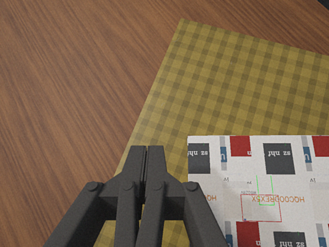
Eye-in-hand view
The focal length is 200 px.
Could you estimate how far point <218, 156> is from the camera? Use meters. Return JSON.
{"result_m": 0.163}

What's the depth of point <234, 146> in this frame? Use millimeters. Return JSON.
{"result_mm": 164}

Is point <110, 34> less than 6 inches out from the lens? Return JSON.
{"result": false}

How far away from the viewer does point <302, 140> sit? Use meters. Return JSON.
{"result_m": 0.161}

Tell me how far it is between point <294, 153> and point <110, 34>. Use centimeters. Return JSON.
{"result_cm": 21.0}

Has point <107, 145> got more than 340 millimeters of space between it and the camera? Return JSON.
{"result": false}

